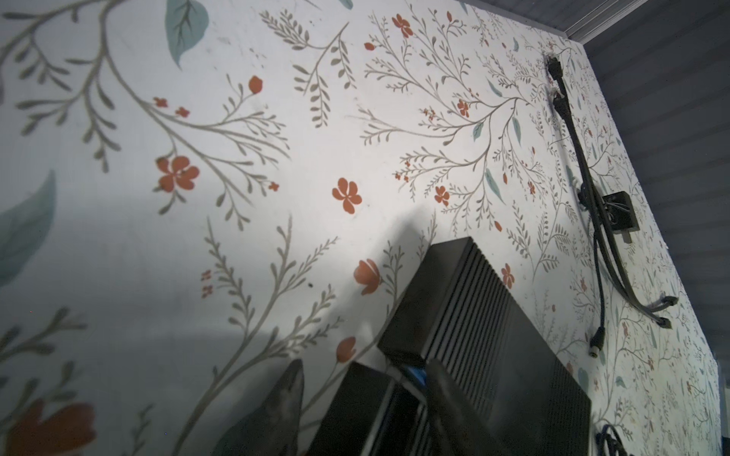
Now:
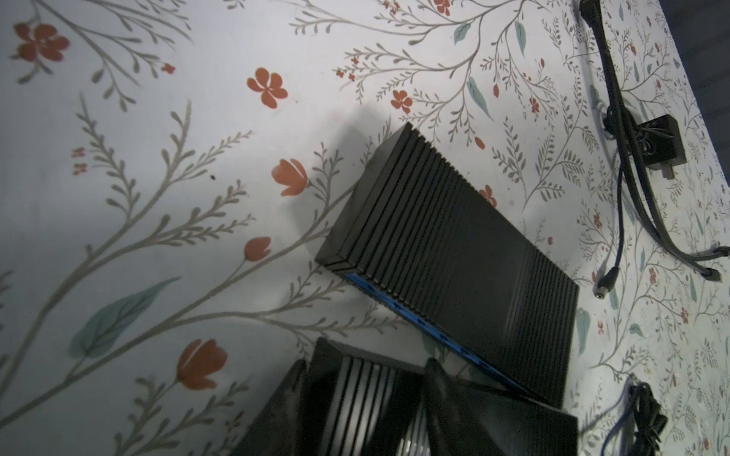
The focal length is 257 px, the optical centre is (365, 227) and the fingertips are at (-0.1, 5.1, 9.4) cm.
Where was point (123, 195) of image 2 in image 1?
[242, 313]
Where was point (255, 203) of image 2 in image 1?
[342, 305]
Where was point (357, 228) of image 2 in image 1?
[432, 333]
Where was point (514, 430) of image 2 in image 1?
out of view
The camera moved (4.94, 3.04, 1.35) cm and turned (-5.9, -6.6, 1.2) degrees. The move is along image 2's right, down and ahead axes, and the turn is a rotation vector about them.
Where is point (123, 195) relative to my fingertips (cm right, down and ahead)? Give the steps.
Same point in image 1: (242, 313)
Lens distortion: small
Without the rotation = (242, 313) rotated by (5.9, 6.6, -1.2) degrees = (281, 283)
Shift in x = 281 − 123 = 158 px
Pixels from centre = 281 − 365 = -84 px
Depth = (focal length × move right − pixels from centre × move ahead) ÷ shift = (257 × 4.94 − (-84) × 1.35) ÷ 158 = (1269.58 − (-113.4)) ÷ 158 = 1382.98 ÷ 158 = 8.8 cm
Right of the camera = (x − centre x) × depth ÷ focal length = (123 − 365) × 8.8 ÷ 257 = -8.3 cm
Down from the camera = (y − centre y) × depth ÷ focal length = (195 − 227) × 8.8 ÷ 257 = -1.1 cm
From the fingertips = (right, down, depth) − fingertips = (-8.3, -1.1, 8.8) − (-0.1, 5.1, 9.4) = (-8.2, -6.2, -0.6) cm
Would closing now pinch that exact spot? no
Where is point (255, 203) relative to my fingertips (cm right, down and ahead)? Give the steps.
Same point in image 1: (342, 305)
Lens distortion: small
Without the rotation = (342, 305) rotated by (5.9, 6.6, -1.2) degrees = (373, 277)
Shift in x = 373 − 255 = 118 px
Pixels from centre = 373 − 365 = 8 px
Depth = (focal length × move right − pixels from centre × move ahead) ÷ shift = (257 × 4.94 − 8 × 1.35) ÷ 118 = (1269.58 − 10.8) ÷ 118 = 1258.78 ÷ 118 = 10.7 cm
Right of the camera = (x − centre x) × depth ÷ focal length = (255 − 365) × 10.7 ÷ 257 = -4.6 cm
Down from the camera = (y − centre y) × depth ÷ focal length = (203 − 227) × 10.7 ÷ 257 = -1.0 cm
From the fingertips = (right, down, depth) − fingertips = (-4.6, -1.0, 10.7) − (-0.1, 5.1, 9.4) = (-4.5, -6.1, 1.3) cm
Would closing now pinch that exact spot? no
